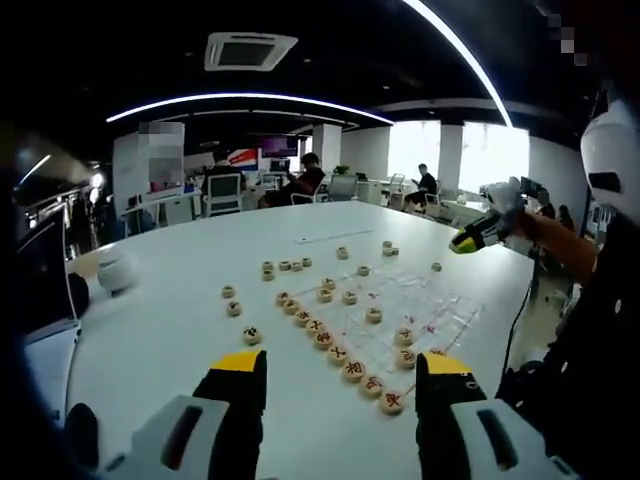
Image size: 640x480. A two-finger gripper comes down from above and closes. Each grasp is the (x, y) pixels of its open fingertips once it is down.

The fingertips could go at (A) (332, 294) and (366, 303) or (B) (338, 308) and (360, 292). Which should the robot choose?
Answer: B

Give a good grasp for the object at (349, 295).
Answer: [[340, 290], [358, 309]]

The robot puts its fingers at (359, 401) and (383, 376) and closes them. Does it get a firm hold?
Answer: Yes

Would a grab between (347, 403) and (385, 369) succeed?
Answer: Yes

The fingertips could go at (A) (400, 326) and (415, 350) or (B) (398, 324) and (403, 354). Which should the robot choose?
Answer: A

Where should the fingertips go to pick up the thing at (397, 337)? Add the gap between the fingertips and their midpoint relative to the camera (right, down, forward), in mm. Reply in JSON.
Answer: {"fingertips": [[388, 332], [418, 344]], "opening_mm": 47, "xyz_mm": [95, 112, 270]}

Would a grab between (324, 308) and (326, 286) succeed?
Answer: No

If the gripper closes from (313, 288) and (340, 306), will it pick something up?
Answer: Yes

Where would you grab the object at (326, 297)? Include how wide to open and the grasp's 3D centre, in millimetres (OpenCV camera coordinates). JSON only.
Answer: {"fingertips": [[312, 296], [338, 297]], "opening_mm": 45, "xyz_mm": [-17, 66, 361]}

